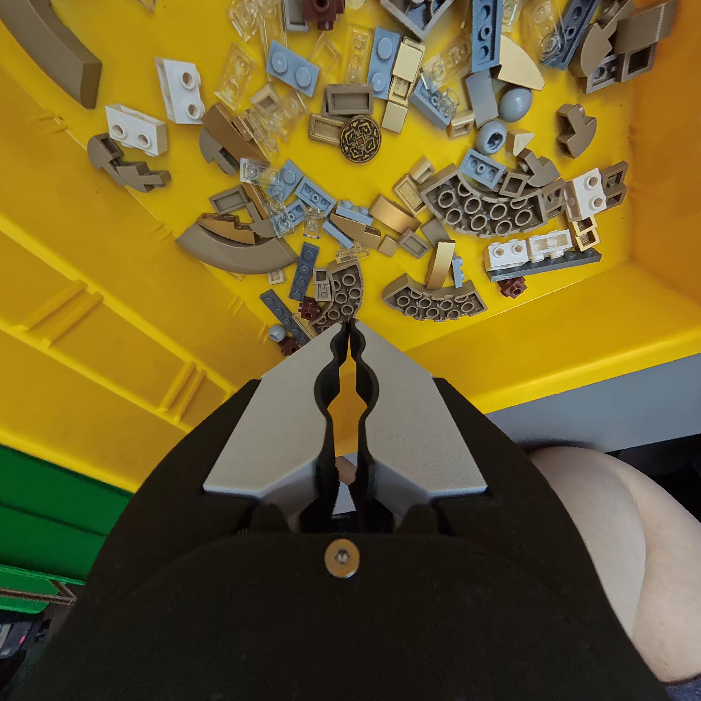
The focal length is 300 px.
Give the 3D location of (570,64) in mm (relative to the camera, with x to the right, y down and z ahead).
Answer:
(72, -94, 98)

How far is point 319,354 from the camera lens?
10.8cm

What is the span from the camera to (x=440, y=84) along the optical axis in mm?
100

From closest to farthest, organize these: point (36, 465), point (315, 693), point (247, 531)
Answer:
point (315, 693)
point (247, 531)
point (36, 465)

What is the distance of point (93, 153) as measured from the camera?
0.11 m

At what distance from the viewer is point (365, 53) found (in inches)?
3.81

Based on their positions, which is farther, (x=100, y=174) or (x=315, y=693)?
(x=100, y=174)

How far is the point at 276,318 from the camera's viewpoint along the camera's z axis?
6.89 inches

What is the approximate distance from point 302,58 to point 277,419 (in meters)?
0.11

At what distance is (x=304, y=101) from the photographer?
10.4 centimetres

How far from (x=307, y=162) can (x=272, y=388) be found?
0.09 metres

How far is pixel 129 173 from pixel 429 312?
0.14m

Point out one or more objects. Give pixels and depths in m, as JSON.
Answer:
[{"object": "yellow bin", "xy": [111, 294], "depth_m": 0.110}, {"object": "dark tan curved plate", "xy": [340, 297], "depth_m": 0.156}, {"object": "green bin", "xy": [41, 503], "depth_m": 0.174}, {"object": "round printed tile", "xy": [360, 139], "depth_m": 0.111}, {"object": "long tan arch", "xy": [236, 250], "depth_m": 0.135}]

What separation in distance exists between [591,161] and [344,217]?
100 mm

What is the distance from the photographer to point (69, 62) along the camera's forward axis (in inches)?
3.75

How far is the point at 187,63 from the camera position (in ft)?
0.31

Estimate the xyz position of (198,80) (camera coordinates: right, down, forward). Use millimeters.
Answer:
(-51, -92, 101)

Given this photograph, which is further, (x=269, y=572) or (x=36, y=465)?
(x=36, y=465)
